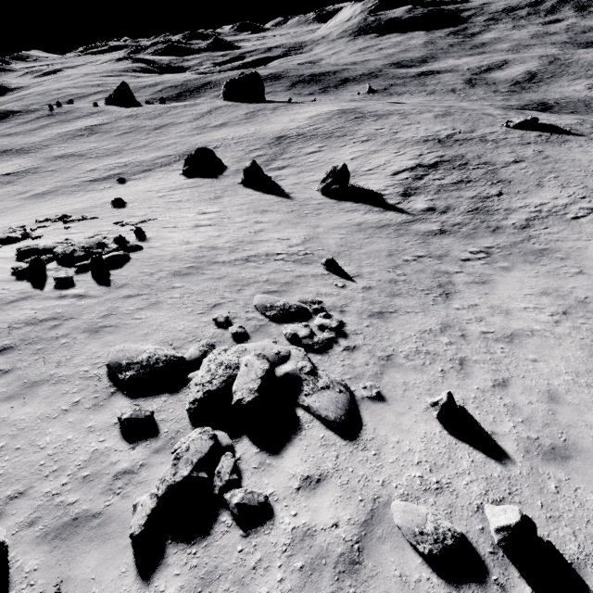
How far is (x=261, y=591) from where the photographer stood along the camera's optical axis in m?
4.21

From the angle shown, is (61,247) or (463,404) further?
(61,247)

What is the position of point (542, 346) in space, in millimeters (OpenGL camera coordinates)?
(7927, -1597, -9555)

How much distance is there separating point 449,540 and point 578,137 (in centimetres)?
4396

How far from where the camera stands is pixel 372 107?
55094mm

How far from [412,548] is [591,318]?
11.5 m

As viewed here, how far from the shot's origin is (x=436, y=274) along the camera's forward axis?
13.9m

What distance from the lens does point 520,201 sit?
830 inches

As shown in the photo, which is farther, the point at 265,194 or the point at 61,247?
the point at 265,194

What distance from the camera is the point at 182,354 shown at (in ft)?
27.7

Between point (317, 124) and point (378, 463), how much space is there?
50548mm

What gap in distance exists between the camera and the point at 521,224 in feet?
60.5

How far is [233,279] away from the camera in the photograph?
12688mm

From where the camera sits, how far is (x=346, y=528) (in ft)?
16.1

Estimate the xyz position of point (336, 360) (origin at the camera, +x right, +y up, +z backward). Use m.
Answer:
(1.17, -1.88, -8.64)

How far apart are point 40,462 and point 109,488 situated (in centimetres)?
159

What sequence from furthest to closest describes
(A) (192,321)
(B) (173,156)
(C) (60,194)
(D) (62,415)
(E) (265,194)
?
(B) (173,156) → (C) (60,194) → (E) (265,194) → (A) (192,321) → (D) (62,415)

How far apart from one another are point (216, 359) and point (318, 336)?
323 centimetres

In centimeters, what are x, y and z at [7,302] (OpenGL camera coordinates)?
(-1016, -21, -1044)

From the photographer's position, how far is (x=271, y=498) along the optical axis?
525 centimetres

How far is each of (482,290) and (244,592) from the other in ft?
42.7

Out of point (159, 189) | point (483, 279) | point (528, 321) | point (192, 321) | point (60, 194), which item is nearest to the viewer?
point (192, 321)
